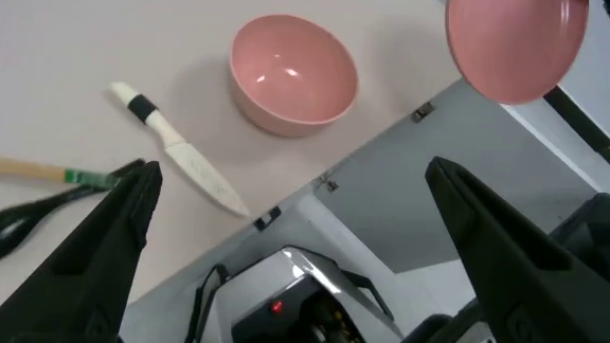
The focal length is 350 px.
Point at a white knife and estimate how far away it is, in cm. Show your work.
Location: (199, 169)
Opposite edges: (115, 83), (244, 216)
Apparent size = √((244 - 115)² + (216 - 83)²) = 185 px
True size ≈ 20.5 cm
Distance = focal length × true size / apparent size = 350 × 20.5 / 185 = 38.8 cm
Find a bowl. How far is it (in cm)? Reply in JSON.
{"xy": [292, 67], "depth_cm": 43.3}
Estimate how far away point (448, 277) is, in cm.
128.0
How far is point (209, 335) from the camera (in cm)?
88.0
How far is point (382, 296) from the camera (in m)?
1.169
